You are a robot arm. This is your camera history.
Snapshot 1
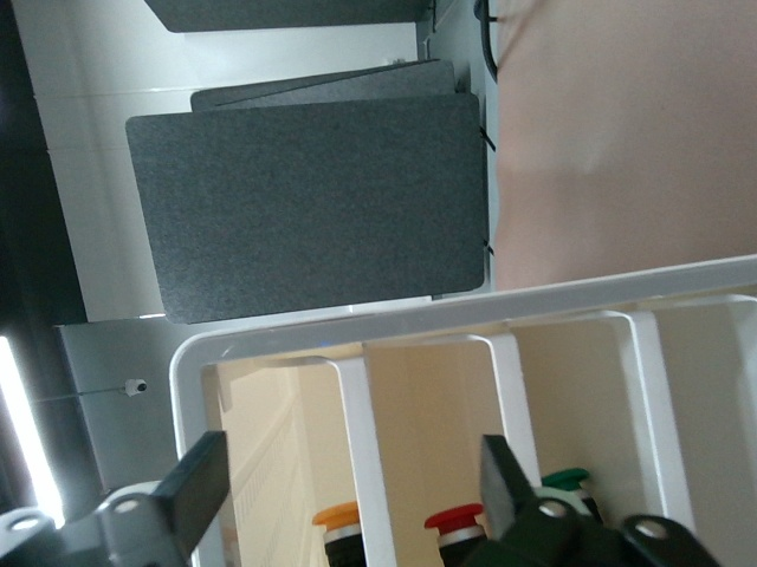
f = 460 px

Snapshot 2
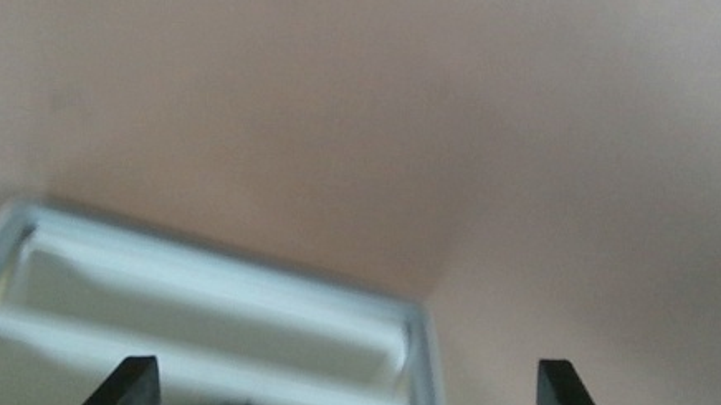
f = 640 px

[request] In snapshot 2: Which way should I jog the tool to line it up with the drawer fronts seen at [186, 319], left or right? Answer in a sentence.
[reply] Aligning the TCP with the drawer fronts seen at [186, 319] requires a shift to the left.
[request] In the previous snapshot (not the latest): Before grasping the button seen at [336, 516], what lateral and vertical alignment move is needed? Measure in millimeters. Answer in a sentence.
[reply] The lateral and vertical move bringing the gripper in line with the button seen at [336, 516] is 16 millimetres left and 75 millimetres down.
